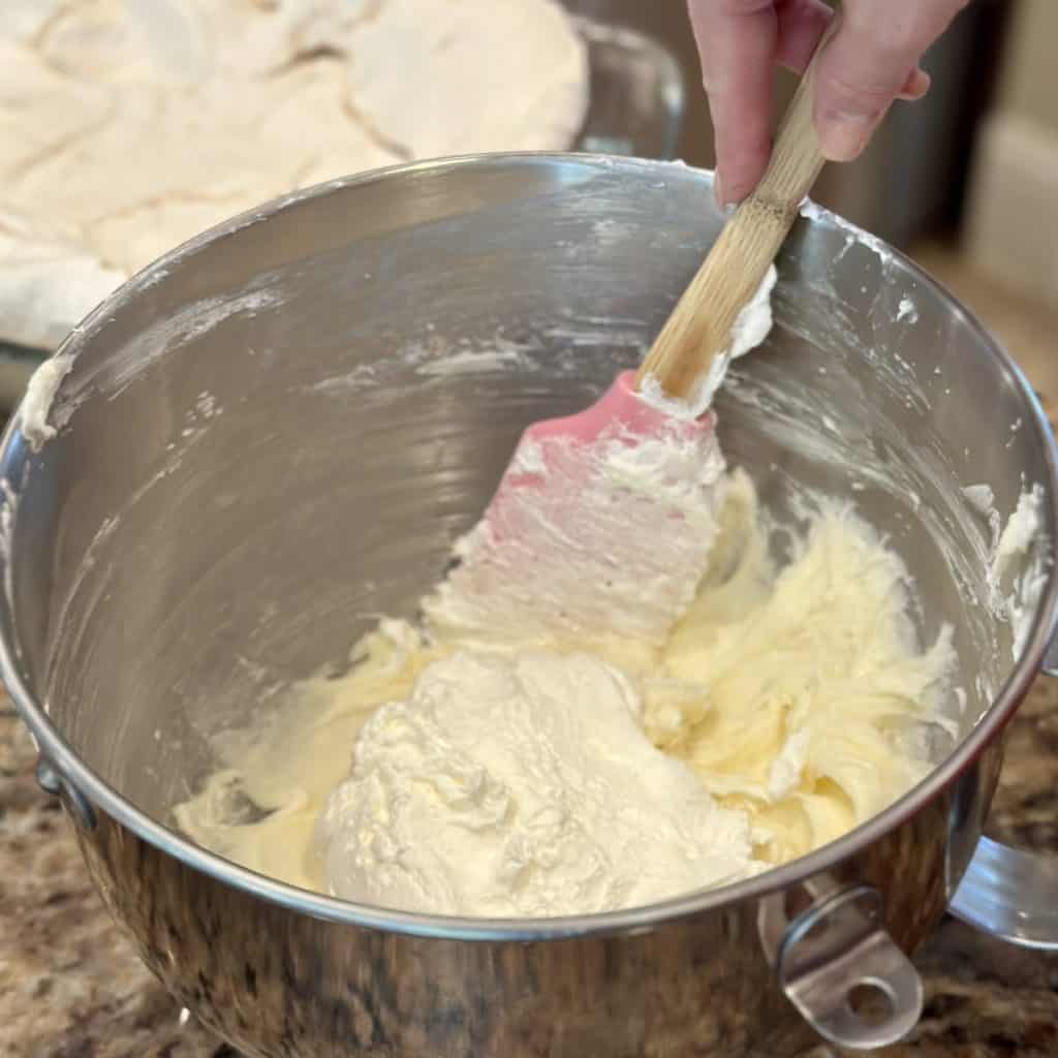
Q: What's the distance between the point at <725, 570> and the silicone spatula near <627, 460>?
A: 5.3 centimeters.
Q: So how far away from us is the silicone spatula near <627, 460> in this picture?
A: 49.7 centimeters.
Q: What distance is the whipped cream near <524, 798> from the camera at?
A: 47.1 centimeters.
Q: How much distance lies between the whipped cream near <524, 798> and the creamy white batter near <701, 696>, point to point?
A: 6.3 centimeters.
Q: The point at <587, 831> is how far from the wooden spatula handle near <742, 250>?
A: 13.6 centimeters.
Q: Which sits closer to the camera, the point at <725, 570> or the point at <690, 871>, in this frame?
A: The point at <690, 871>.
